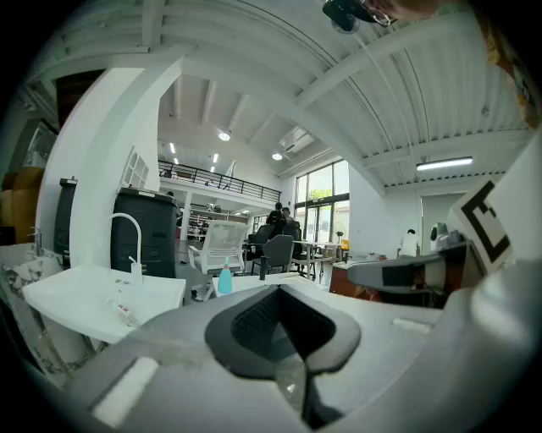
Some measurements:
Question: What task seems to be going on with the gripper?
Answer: No clear task is visible

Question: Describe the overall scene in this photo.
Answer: A wide fisheye view shows a bright, high-ceilinged workspace with white walls and an upper level behind a railing. There is a white sink with a curved faucet on the left, and office chairs and people near tall windows in the background. A gray and black gripper fills the foreground.

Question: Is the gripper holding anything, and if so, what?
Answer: The gripper doesn't appear to be holding anything.

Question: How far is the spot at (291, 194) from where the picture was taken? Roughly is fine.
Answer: Roughly 6.6 m from the viewpoint.

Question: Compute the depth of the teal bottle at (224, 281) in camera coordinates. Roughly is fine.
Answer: 0.6 m.

